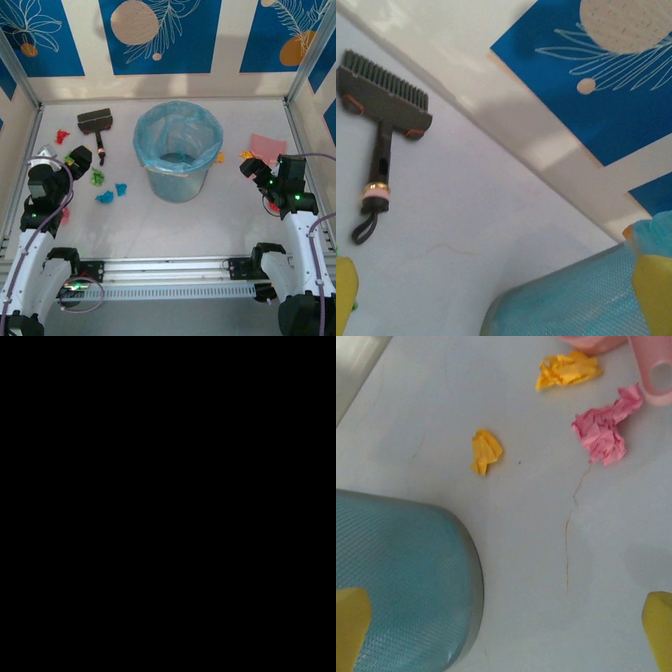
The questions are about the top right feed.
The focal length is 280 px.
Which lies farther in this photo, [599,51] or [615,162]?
[615,162]

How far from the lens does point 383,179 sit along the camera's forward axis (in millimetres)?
323

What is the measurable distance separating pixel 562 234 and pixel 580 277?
344 mm

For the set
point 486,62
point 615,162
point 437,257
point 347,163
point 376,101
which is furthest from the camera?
point 615,162

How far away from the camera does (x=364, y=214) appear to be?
0.31 meters

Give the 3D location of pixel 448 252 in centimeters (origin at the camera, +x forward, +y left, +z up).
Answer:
(37.4, 7.7, -11.6)

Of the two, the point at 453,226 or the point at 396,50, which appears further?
the point at 396,50

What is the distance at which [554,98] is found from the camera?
583 mm

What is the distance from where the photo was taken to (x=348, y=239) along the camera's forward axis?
28.2 cm

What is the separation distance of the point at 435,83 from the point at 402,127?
0.20 meters

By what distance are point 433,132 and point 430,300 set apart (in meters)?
0.27

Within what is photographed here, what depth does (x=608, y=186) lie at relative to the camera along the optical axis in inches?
30.16

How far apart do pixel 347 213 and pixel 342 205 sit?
1.0 cm

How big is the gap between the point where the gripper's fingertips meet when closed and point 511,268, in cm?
38.8

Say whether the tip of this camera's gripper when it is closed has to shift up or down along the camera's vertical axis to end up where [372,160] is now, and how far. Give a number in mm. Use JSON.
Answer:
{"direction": "up", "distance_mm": 44}

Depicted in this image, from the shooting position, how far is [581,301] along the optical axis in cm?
28.9

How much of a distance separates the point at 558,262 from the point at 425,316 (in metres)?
0.34

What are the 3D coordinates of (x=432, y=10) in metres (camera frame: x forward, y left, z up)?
(0.468, 0.123, 0.273)

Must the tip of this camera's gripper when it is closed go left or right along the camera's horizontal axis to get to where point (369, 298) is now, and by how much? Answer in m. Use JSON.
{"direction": "left", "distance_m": 0.133}

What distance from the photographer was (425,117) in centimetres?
44.8

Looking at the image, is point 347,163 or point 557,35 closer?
point 347,163

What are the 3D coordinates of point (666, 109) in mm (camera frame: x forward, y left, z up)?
(594, -343, 123)

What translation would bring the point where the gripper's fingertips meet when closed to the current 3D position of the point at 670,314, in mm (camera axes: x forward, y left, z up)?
(-15, -50, -6)

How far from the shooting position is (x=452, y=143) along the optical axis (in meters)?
0.50

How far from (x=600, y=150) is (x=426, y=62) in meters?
0.44

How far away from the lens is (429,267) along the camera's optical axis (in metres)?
0.34

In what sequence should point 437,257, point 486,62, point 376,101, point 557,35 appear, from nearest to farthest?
point 437,257
point 376,101
point 557,35
point 486,62
